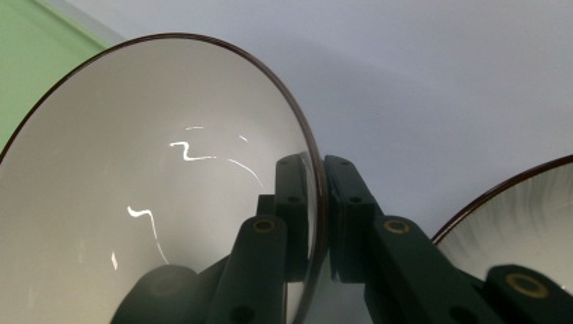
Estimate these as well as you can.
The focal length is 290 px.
Question: depth of the bowl seen at (156, 188)
Answer in centimeters. Number only.
Answer: 14.9

Question: Need to know the nearer one: the surface at (350, 296) or the surface at (370, 58).
Answer: surface at (350, 296)

Question: What distance separates the surface at (525, 95) from the camera, in centimeters? Number only.
Answer: 12.4

Question: Is the gap between the camera and the surface at (512, 115) smaller than 5 cm? Yes or no?
Answer: No

